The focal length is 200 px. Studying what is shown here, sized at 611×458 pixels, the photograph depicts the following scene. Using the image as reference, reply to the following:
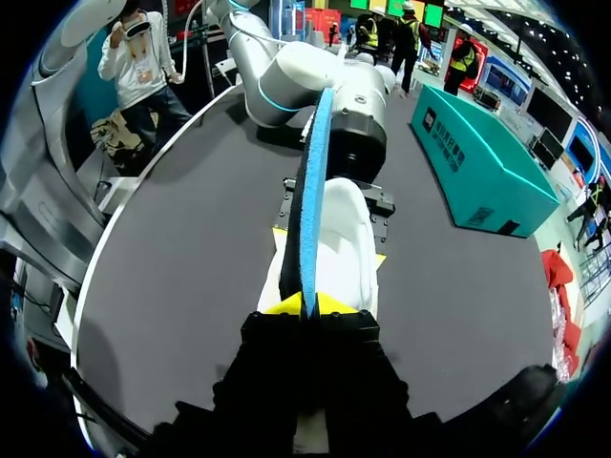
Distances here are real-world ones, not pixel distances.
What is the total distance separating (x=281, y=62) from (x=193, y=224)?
10.78 inches

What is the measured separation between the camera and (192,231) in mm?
259

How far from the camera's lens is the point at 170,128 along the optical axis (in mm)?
1221

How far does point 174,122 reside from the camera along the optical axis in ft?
3.83

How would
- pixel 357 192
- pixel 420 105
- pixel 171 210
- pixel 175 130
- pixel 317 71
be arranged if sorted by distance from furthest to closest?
pixel 175 130
pixel 420 105
pixel 171 210
pixel 317 71
pixel 357 192

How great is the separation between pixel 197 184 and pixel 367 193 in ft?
0.91

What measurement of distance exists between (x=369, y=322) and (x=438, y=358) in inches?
7.88

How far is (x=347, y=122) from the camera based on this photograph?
6.74 inches

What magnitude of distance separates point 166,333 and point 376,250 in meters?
0.27

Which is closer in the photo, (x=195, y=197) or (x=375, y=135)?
(x=375, y=135)

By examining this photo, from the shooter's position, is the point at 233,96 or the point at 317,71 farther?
the point at 233,96

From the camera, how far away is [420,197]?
0.32m

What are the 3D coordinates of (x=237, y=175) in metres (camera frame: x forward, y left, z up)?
(0.328, 0.121, 0.078)

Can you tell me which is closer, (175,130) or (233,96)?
(233,96)

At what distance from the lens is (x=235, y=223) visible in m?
0.27

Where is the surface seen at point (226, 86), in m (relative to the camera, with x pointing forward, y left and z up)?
(1.529, 0.782, 1.295)

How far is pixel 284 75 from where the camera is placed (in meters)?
0.24

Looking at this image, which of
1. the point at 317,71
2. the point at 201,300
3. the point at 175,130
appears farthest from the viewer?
the point at 175,130

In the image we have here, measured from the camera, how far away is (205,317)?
19.3cm

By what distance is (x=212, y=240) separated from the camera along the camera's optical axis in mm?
253

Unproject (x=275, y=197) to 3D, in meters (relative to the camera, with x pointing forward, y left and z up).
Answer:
(0.302, 0.049, 0.035)

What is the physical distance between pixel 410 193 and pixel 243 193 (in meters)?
0.28

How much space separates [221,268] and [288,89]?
0.894 ft
